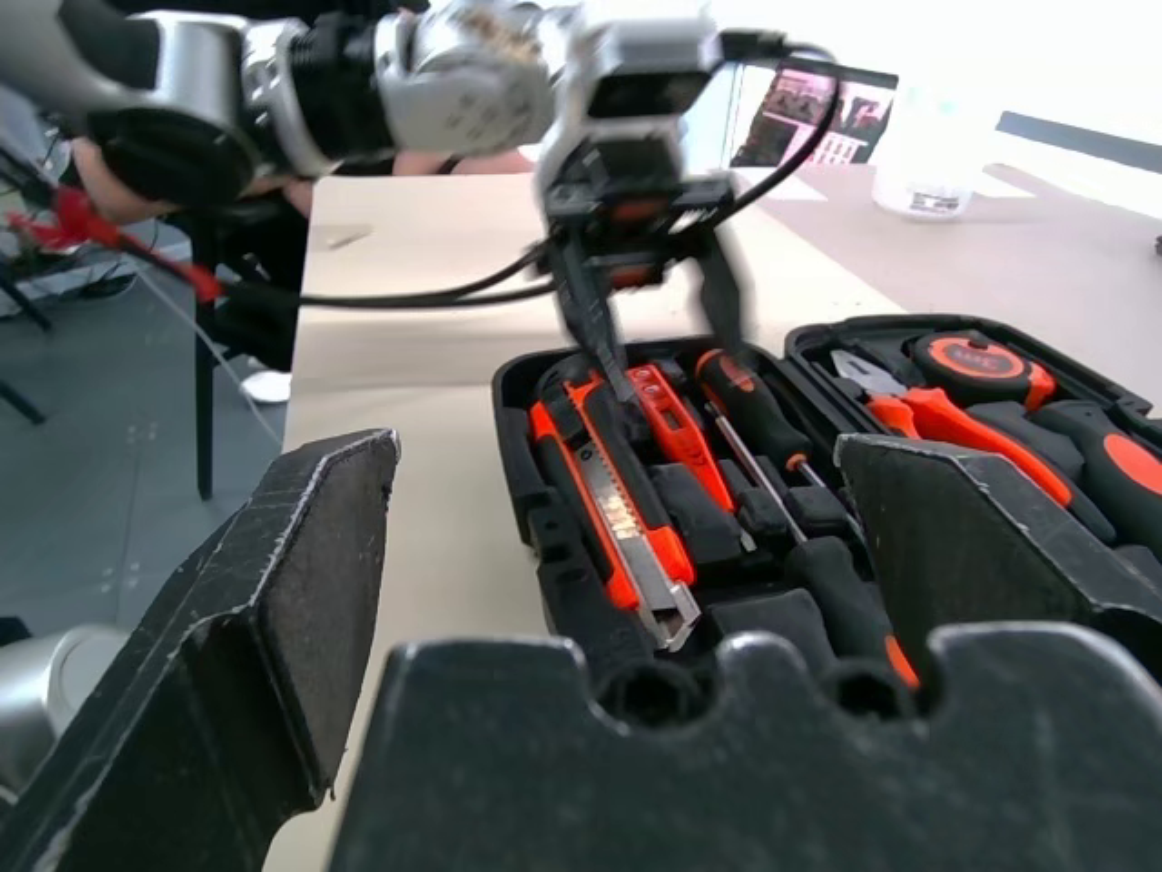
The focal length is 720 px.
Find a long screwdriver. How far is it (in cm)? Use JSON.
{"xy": [739, 395], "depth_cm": 31.8}
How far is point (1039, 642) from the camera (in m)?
0.051
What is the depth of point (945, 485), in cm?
7.6
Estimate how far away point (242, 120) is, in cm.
30.2
